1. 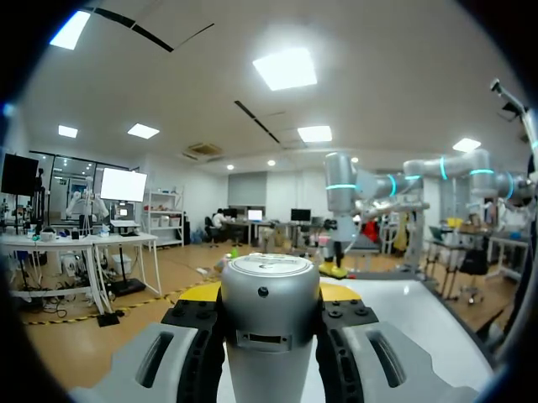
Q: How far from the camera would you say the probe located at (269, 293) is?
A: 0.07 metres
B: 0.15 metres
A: A
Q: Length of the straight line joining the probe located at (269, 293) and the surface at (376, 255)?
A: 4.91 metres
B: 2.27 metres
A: A
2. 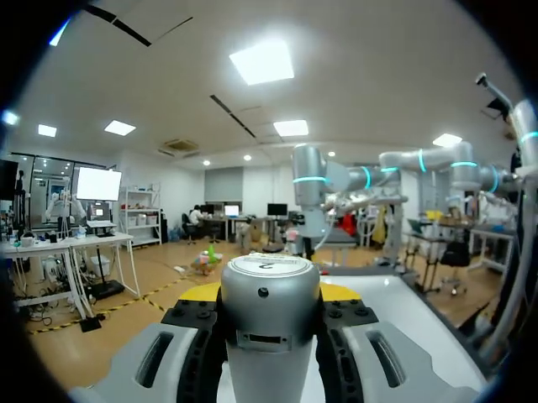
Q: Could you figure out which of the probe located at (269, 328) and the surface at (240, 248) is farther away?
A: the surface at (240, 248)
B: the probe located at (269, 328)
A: A
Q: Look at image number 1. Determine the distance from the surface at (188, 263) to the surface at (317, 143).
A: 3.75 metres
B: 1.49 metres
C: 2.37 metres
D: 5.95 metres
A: A
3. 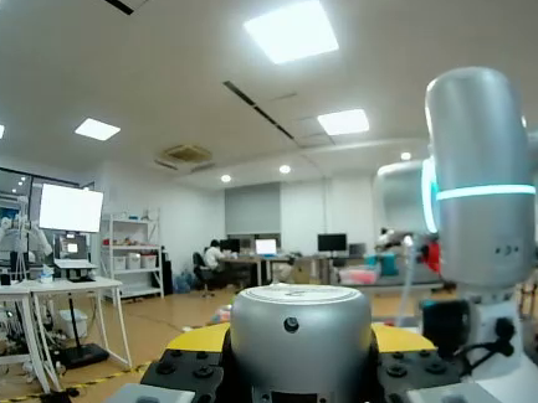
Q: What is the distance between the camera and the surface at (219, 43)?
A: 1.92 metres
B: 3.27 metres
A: A
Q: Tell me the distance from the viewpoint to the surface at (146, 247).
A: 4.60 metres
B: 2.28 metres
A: A
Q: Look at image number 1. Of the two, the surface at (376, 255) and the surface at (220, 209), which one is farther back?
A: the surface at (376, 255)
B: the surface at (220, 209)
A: B
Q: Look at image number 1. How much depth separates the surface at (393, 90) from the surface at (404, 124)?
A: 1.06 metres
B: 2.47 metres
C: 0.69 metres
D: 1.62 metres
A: C
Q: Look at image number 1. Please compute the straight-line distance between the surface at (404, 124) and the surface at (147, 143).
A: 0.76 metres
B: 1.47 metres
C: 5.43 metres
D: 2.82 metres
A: C
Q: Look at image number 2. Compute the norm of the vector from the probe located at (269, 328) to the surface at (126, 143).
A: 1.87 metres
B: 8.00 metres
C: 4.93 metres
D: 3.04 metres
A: C
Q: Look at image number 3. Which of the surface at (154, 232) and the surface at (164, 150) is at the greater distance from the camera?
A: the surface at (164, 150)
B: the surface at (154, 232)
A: B
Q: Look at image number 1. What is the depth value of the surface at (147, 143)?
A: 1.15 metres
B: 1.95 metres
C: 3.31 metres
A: C
